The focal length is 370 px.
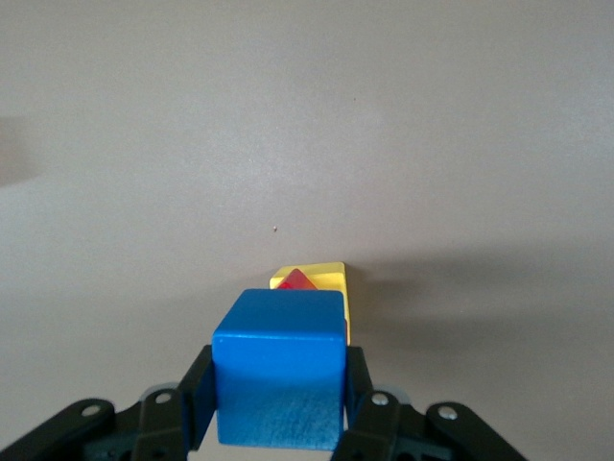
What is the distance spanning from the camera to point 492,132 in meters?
0.27

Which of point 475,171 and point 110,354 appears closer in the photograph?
point 475,171

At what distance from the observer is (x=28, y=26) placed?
0.968 ft

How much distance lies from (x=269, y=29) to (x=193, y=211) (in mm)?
151

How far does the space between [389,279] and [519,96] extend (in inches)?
6.43

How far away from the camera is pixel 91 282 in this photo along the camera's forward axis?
0.30m

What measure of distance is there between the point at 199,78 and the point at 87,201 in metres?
0.14

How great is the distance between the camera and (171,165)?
292 mm

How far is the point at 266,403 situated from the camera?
0.14 m

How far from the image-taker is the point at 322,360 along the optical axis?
5.22 inches

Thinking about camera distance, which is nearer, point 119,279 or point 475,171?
point 475,171

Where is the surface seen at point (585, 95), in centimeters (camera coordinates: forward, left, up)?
(26.3, -19.8, 9.8)

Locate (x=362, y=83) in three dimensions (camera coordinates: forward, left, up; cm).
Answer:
(27.6, -3.9, 11.1)

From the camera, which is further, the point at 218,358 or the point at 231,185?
the point at 231,185

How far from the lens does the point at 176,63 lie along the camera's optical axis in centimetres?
28.6

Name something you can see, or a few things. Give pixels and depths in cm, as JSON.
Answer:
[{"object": "red block", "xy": [298, 280], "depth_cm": 22.6}, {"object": "yellow cube", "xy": [331, 280], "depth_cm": 24.3}]

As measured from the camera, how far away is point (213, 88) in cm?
28.5

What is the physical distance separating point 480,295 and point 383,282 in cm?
7.3
